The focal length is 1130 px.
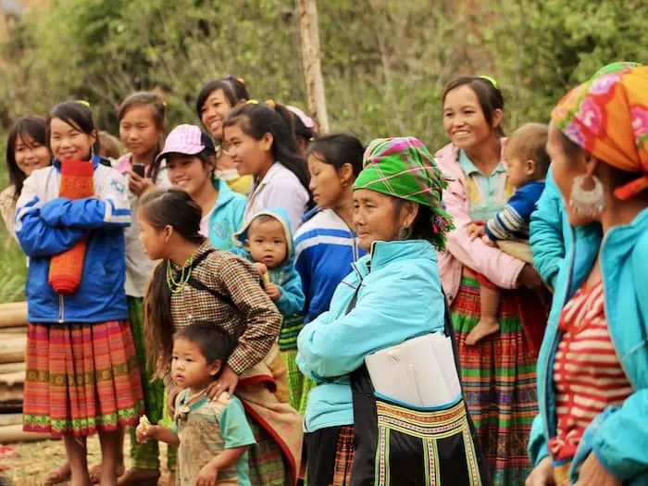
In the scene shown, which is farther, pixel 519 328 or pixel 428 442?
pixel 519 328

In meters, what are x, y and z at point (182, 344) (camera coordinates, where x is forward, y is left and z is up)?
(4.76, 0.60, -0.43)

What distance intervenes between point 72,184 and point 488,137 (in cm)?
222

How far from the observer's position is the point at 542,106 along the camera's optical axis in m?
12.8

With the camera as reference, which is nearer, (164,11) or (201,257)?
(201,257)

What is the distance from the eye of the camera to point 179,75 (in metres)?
15.4

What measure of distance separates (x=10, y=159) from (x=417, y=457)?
405 centimetres

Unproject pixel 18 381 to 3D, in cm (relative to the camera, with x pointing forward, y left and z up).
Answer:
(766, 208, -95)

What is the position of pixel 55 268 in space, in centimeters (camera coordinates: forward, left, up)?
(599, 143, -14)

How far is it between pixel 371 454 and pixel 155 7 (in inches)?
504

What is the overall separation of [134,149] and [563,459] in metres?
4.28

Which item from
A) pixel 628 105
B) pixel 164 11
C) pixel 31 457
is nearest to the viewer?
pixel 628 105

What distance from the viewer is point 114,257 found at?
618 centimetres

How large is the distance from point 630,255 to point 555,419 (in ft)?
1.59

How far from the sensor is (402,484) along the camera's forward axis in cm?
374

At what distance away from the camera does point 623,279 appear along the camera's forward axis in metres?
2.56

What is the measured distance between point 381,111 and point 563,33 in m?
2.23

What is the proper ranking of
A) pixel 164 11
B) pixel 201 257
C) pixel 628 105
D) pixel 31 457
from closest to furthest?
pixel 628 105 → pixel 201 257 → pixel 31 457 → pixel 164 11

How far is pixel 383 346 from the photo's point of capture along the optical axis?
380 centimetres

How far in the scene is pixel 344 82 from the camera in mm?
14398

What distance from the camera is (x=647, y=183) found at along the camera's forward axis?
256 centimetres

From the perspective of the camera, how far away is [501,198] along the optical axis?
18.2 ft

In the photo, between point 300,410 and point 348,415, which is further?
point 300,410
